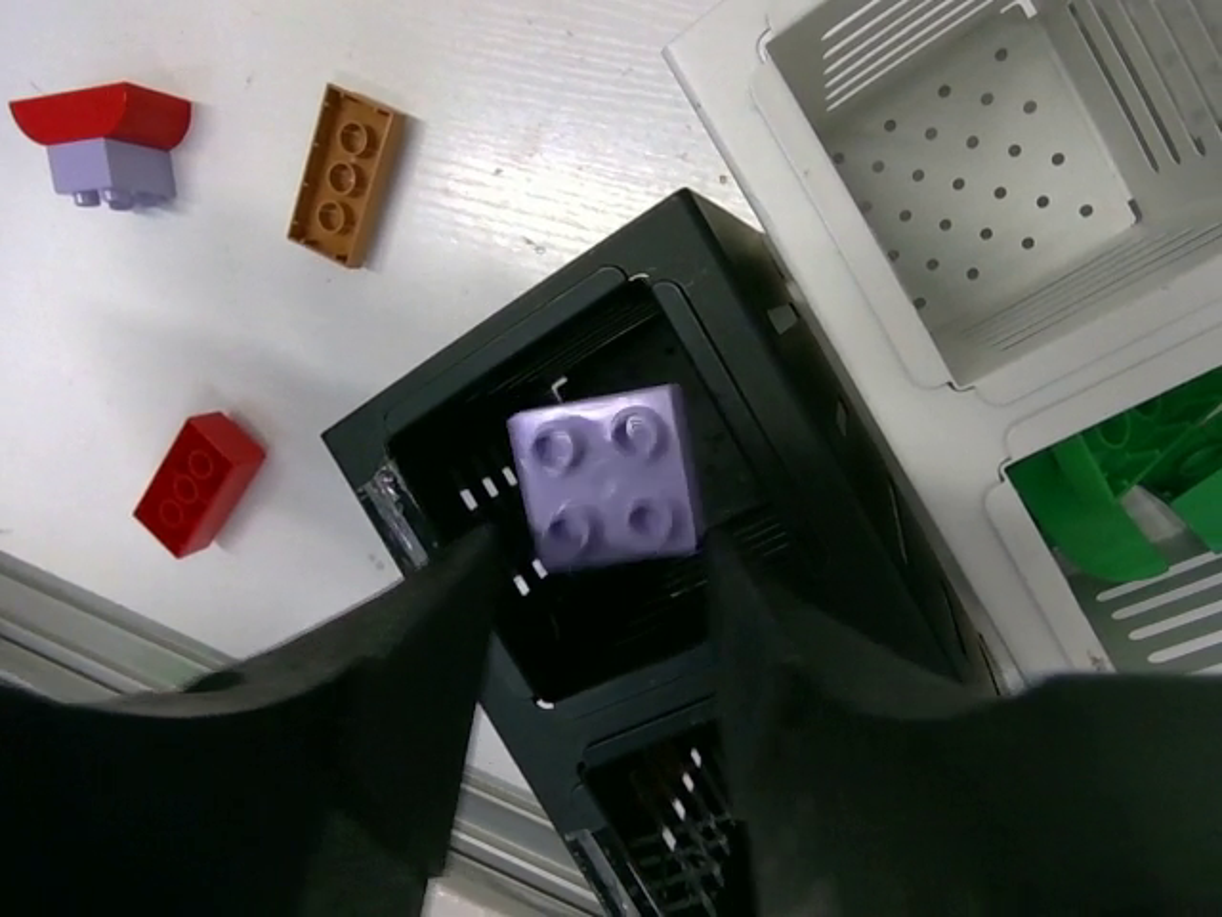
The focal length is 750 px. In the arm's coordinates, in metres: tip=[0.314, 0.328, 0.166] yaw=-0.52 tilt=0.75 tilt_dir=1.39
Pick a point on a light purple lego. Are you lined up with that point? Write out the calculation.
Light purple lego: pixel (604, 463)
Where the gripper would land if it went straight down: (598, 549)
Error right in the image: about -0.001 m
Error up in the image: about 0.017 m
Image right, in the arm's axes = (cos(yaw), sin(yaw)) = (cos(-0.52), sin(-0.52)) = (0.868, -0.497)
Image up, in the arm's axes = (-sin(yaw), cos(yaw)) = (0.497, 0.868)
Move = error right * image right + error up * image up = -0.001 * (0.868, -0.497) + 0.017 * (0.497, 0.868) = (0.008, 0.015) m
Target = tip + move = (0.314, 0.328) + (0.008, 0.015) = (0.322, 0.343) m
Length of the move = sqrt(0.008^2 + 0.015^2) = 0.017 m
Lined up (within 0.02 m)? 0.017 < 0.02, so yes
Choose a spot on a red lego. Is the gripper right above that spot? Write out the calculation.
Red lego: pixel (210, 467)
Where the gripper would land if it went straight down: (598, 549)
Error right in the image: about -0.228 m
Error up in the image: about -0.019 m, ignoring height (the point only appears above the landing spot because of the viewpoint)
Image right, in the arm's axes = (cos(yaw), sin(yaw)) = (cos(-0.52), sin(-0.52)) = (0.868, -0.497)
Image up, in the arm's axes = (-sin(yaw), cos(yaw)) = (0.497, 0.868)
Move = error right * image right + error up * image up = -0.228 * (0.868, -0.497) + (-0.019) * (0.497, 0.868) = (-0.207, 0.097) m
Target = tip + move = (0.314, 0.328) + (-0.207, 0.097) = (0.107, 0.425) m
Length of the move = sqrt((-0.207)^2 + 0.097^2) = 0.229 m
Lined up (within 0.02 m)? 0.229 >= 0.02, so no
